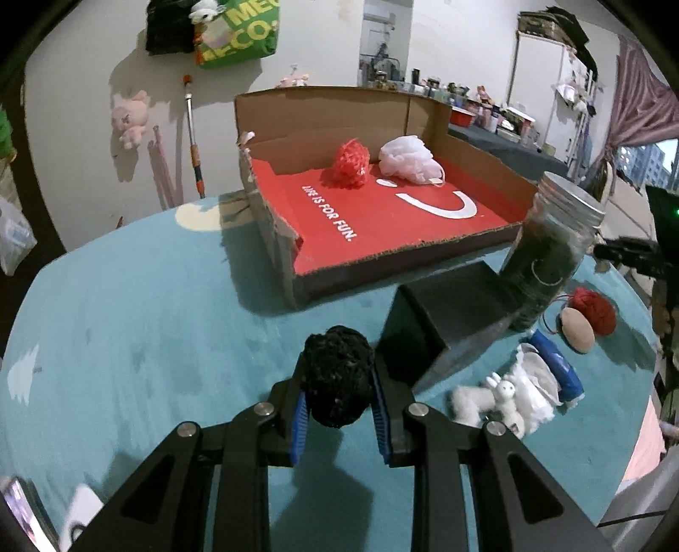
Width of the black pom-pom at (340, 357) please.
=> 2.7 cm.
